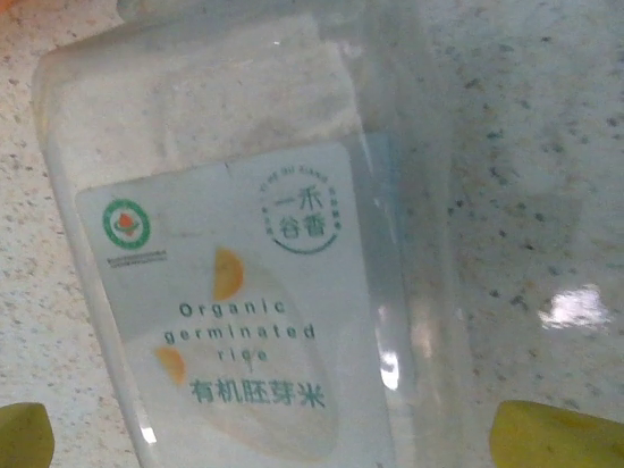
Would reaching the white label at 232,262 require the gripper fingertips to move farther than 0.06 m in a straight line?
No

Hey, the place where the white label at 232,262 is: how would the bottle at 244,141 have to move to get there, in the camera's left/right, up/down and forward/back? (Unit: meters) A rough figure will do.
left: 0.00, down: 0.02, forward: 0.01

